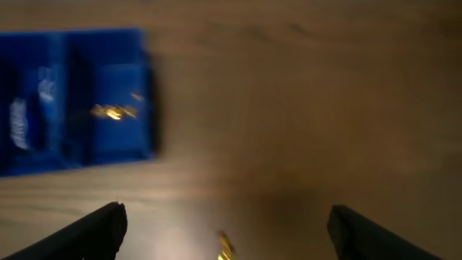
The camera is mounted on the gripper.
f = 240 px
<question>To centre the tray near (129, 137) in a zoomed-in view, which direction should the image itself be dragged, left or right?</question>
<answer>right</answer>
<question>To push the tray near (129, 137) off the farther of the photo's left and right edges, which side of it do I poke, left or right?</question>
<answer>left</answer>
